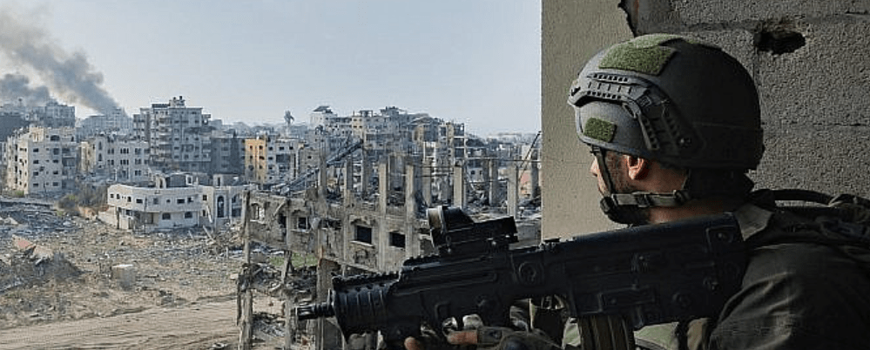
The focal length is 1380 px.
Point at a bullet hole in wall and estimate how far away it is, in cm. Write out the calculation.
Pixel: (778, 40)
Opposite edges: (753, 40), (805, 41)
Span in the image = √((805 − 753)² + (41 − 40)²) = 52 px
Real span ≈ 8.7 cm
Distance = focal length × real span ÷ span in the image = 1380 × 8.7 ÷ 52 = 230.9 cm
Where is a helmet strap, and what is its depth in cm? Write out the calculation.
Pixel: (633, 199)
Opposite edges: (599, 175), (681, 205)
Span in the image = √((681 − 599)² + (205 − 175)²) = 87 px
Real span ≈ 12.4 cm
Distance = focal length × real span ÷ span in the image = 1380 × 12.4 ÷ 87 = 196.7 cm
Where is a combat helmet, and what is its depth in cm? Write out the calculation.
Pixel: (669, 111)
Opposite edges: (571, 88), (761, 133)
Span in the image = √((761 − 571)² + (133 − 88)²) = 195 px
Real span ≈ 27.5 cm
Distance = focal length × real span ÷ span in the image = 1380 × 27.5 ÷ 195 = 194.6 cm
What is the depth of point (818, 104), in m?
2.268
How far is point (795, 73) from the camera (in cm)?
229.2
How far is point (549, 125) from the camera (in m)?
2.637
